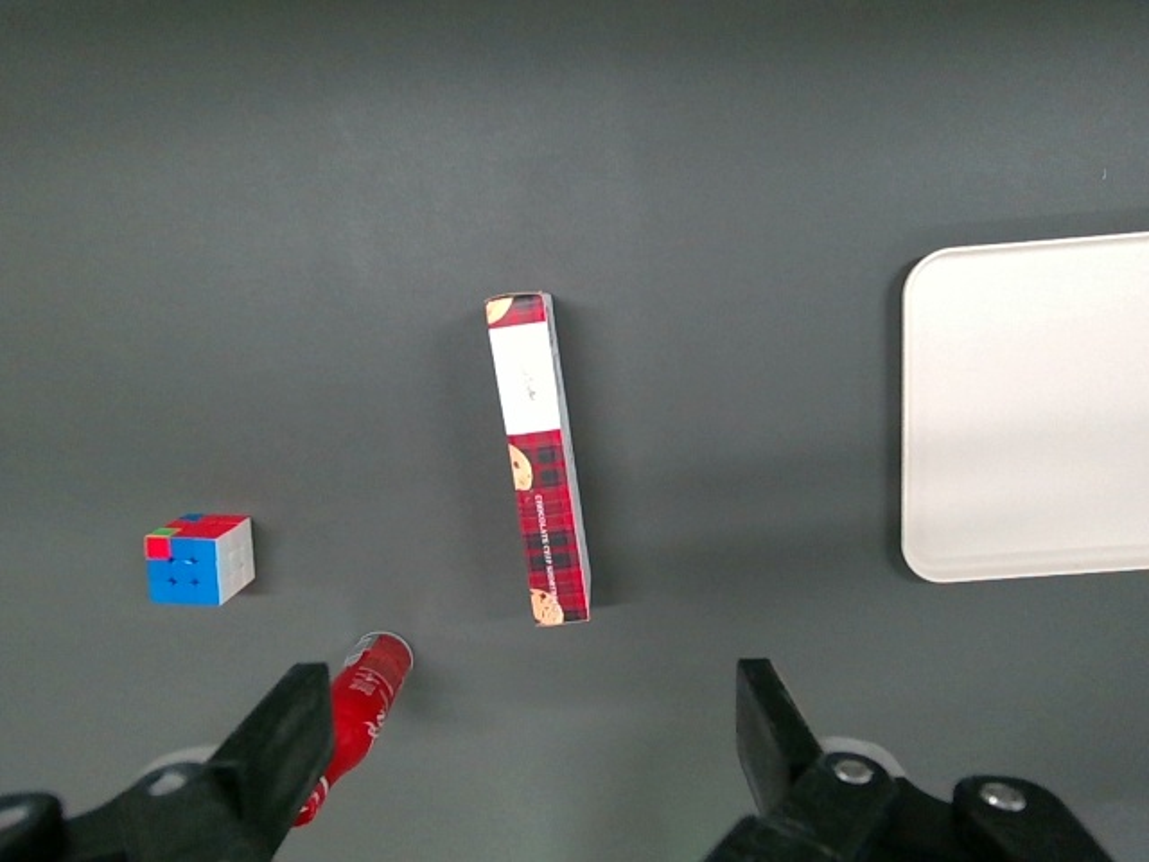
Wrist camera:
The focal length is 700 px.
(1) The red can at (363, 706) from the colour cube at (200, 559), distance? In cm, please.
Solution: 16.8 cm
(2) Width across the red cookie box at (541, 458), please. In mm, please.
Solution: 41 mm
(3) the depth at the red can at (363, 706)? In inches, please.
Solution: 19.1 in
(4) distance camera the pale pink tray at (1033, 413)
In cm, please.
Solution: 54.1 cm
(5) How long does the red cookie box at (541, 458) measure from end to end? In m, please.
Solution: 0.232 m
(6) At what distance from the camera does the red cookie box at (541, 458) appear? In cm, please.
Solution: 47.2 cm
